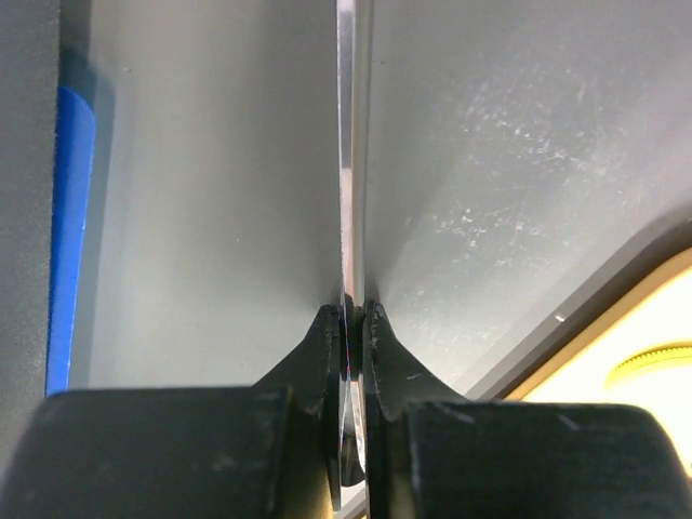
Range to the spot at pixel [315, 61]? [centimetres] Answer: Maybe 10.1 centimetres.
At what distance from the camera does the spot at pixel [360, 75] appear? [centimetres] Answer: Close to 10.1 centimetres.
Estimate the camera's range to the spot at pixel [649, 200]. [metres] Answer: That's 0.118 metres.
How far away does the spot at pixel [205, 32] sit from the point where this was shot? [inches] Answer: I'd estimate 3.9 inches.
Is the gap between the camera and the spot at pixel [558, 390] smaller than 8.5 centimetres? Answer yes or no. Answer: no
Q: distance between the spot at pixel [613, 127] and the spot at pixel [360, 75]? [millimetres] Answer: Straight line: 66 millimetres.
